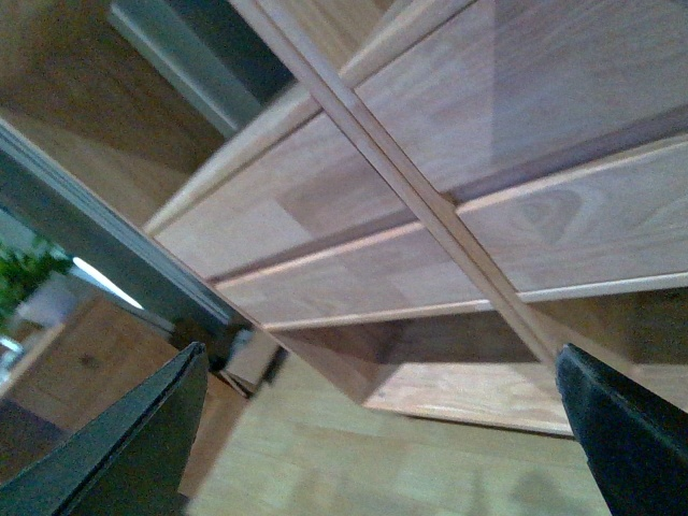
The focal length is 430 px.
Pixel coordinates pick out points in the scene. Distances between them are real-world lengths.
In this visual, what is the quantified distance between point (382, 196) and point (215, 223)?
1.064ft

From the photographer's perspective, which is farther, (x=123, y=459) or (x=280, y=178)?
(x=280, y=178)

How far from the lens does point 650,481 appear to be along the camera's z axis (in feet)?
0.241

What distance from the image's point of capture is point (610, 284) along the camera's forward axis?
1.390 feet

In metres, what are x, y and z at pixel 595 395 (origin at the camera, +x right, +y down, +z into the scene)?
(0.051, 0.027, 0.086)

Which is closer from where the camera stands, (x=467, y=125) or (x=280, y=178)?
(x=467, y=125)

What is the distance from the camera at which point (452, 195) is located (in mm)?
431

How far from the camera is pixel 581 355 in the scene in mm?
93

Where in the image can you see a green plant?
[23, 275]

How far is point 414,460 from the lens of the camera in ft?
3.352

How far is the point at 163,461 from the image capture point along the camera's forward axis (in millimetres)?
81

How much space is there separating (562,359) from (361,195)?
0.396 metres

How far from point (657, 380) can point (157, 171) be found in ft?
3.095

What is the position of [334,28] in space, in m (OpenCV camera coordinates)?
(-0.008, -0.204, 0.369)

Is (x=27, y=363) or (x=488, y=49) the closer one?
(x=488, y=49)

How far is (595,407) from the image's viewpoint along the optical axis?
8.6 cm

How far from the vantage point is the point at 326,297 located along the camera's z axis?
2.356 ft

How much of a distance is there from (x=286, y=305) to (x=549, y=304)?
0.465 m
